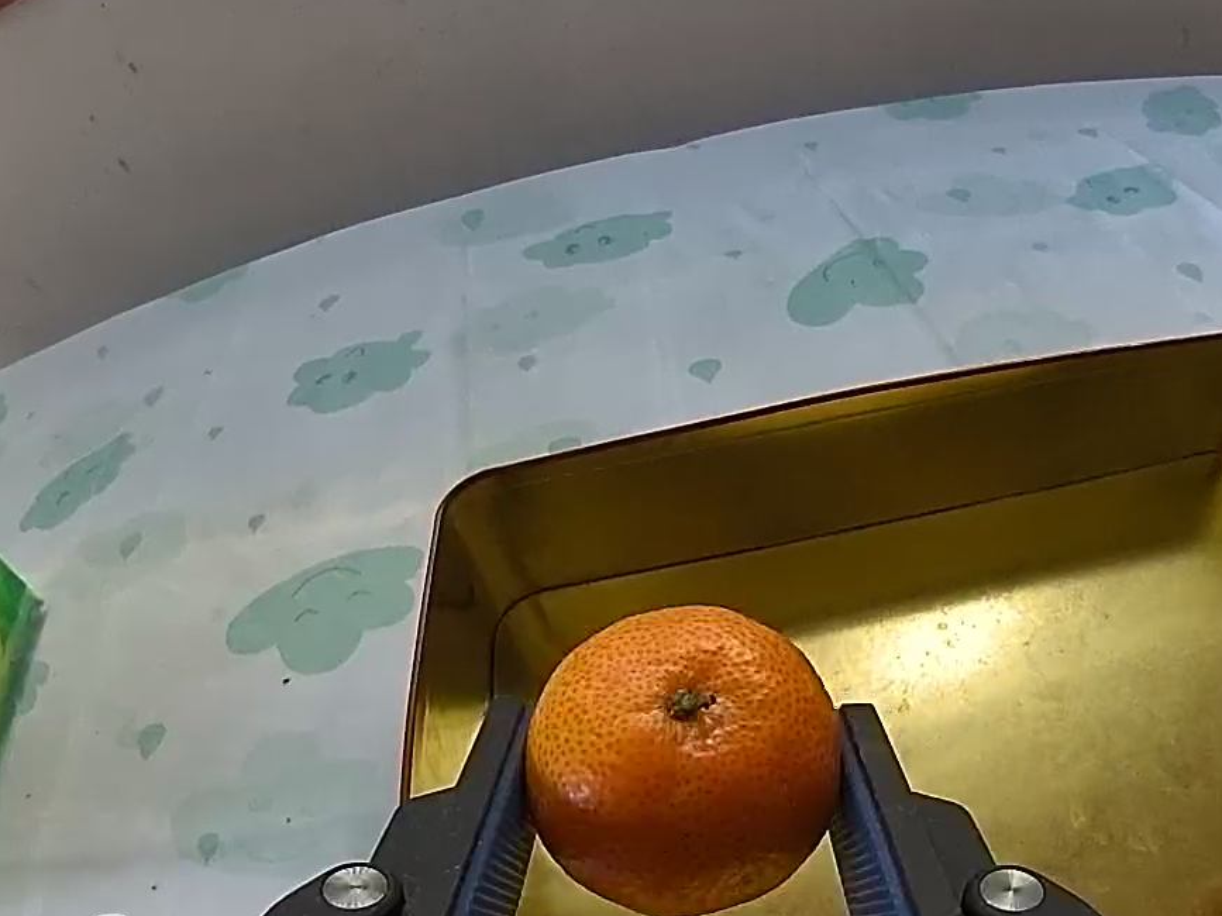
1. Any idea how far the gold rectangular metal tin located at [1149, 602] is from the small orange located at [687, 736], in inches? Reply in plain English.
In the real scene, the gold rectangular metal tin located at [1149, 602] and the small orange located at [687, 736] are separated by 6.5 inches, point to point.
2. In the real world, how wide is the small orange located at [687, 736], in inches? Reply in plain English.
The width across the small orange located at [687, 736] works out to 1.5 inches.
